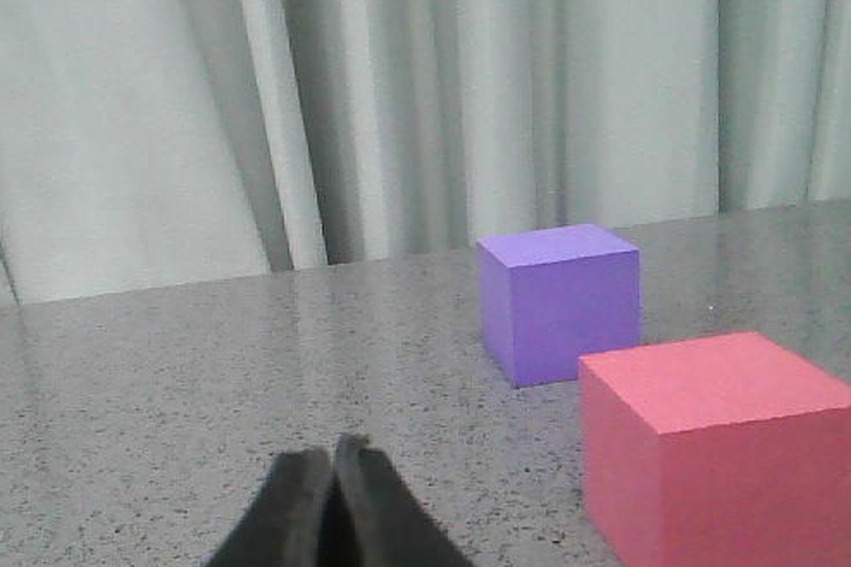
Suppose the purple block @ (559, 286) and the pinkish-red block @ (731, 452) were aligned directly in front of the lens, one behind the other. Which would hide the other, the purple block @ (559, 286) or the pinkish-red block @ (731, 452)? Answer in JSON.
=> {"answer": "the pinkish-red block"}
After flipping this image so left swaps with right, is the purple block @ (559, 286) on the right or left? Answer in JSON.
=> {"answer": "left"}
